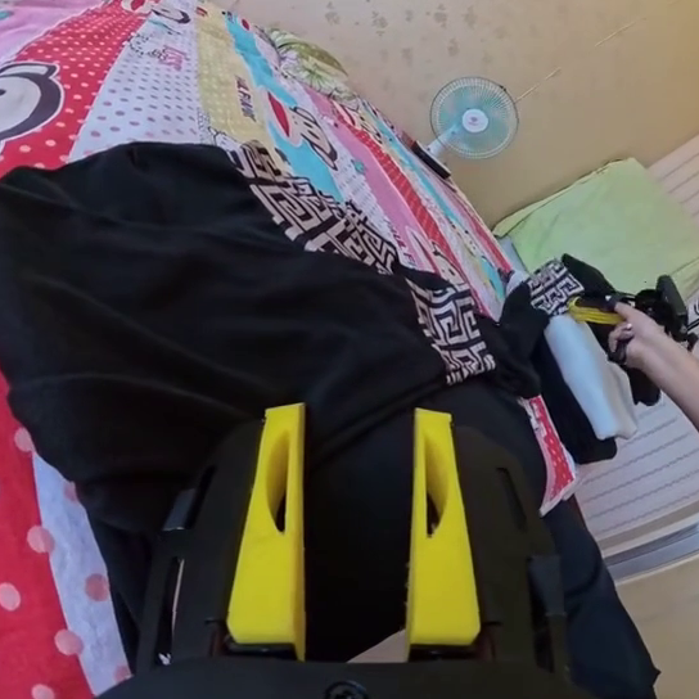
* **point <85, 486> distance from viewpoint (centimeters):** 8.4
* **direct distance point <238, 179>–point <84, 505> (centimeters):** 23.1
* **deeper object, point <476, 180> vs point <84, 505>:** point <476, 180>
* **point <662, 220> to point <238, 179> depth separation (centimeters):** 145.6
* **point <77, 228> depth estimate (centimeters):** 13.3
* **point-to-point distance point <456, 544>–point <476, 180> (centimeters):** 228.5
